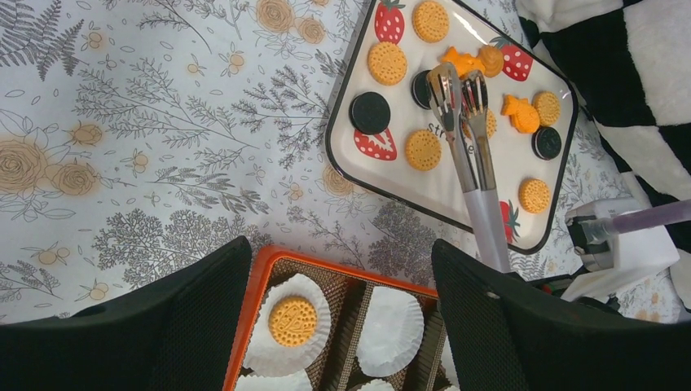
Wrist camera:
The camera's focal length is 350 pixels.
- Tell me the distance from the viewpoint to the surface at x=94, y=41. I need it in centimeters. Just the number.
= 29.6
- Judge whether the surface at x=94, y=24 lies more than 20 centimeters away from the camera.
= Yep
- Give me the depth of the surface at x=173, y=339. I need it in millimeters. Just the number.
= 81
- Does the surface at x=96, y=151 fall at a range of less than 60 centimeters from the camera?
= Yep
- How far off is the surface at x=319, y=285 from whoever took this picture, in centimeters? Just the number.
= 36.7
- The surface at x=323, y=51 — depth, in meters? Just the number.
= 0.377
